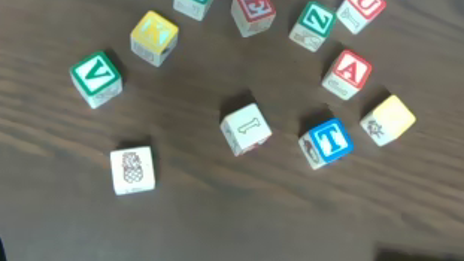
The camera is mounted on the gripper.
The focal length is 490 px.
The estimated width of the yellow-topped cube seen at column 155, row 32 is 1.4 inches.
The span of the plain-topped cube seen at column 245, row 129 from edge to edge is 1.4 inches.
From the yellow-topped cube seen at column 155, row 32 to the plain-topped cube seen at column 245, row 129 it is 4.4 inches.
